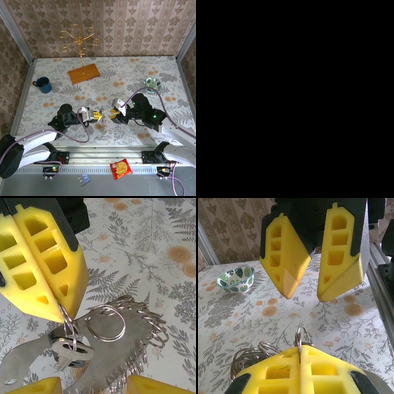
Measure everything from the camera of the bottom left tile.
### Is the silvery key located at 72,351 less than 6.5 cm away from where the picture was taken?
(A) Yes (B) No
B

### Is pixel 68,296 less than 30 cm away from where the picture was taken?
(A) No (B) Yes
B

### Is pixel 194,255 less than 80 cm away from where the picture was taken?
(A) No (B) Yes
B

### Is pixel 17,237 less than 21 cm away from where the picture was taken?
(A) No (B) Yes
B

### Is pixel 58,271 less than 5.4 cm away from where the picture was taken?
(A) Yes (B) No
B

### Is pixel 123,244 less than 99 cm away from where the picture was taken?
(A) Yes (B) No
A

